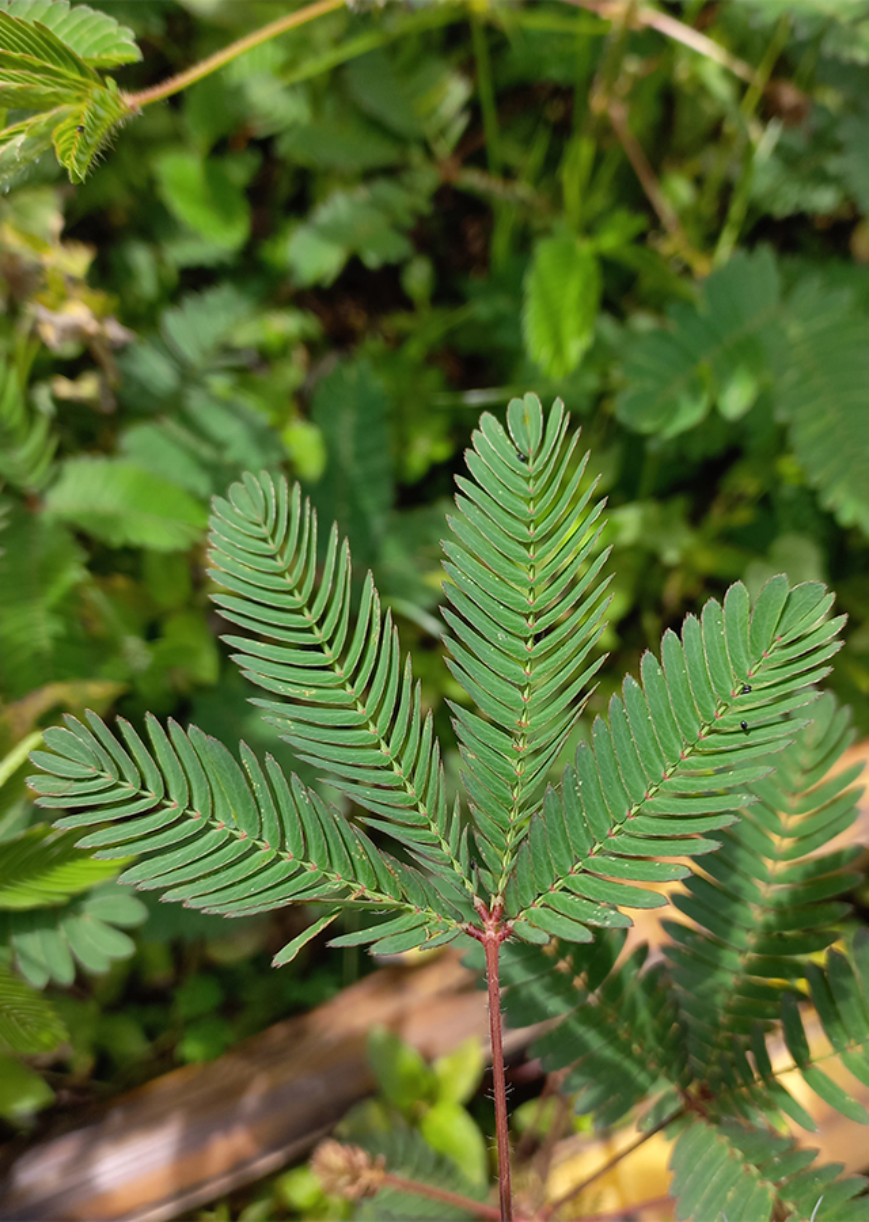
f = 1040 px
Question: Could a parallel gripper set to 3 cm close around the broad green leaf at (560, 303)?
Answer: yes

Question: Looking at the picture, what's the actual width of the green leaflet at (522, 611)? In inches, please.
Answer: 0.6 in

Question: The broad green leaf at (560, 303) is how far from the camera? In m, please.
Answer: 0.194 m

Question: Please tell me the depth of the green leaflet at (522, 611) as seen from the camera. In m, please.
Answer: 0.103 m

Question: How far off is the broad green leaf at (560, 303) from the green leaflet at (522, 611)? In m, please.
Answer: 0.109 m

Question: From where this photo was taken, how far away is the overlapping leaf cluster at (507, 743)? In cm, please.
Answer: 10.3 cm

